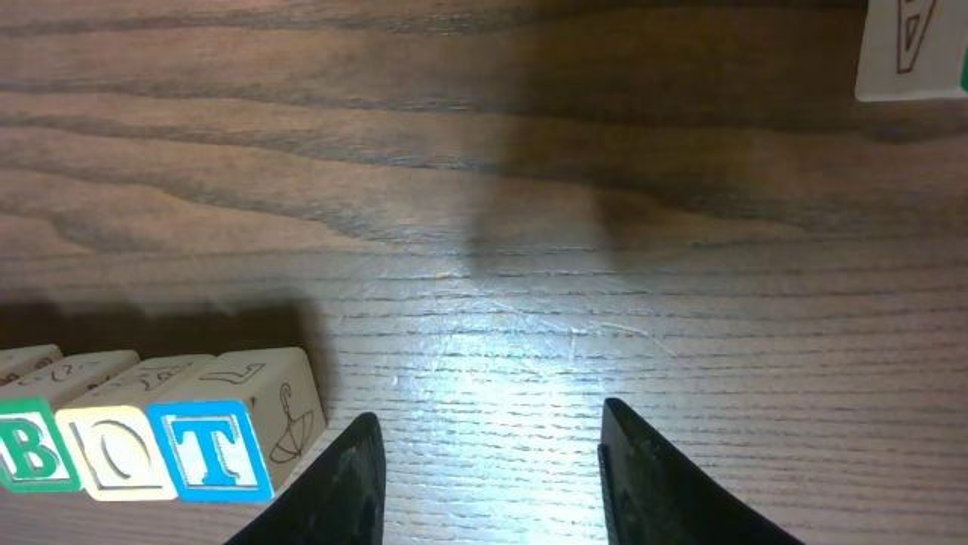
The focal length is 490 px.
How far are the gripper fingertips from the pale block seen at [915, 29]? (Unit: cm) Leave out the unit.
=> 10.9
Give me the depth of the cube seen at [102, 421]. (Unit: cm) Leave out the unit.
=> 12.9
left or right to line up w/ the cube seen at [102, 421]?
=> left
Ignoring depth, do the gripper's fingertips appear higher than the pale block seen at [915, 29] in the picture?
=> no
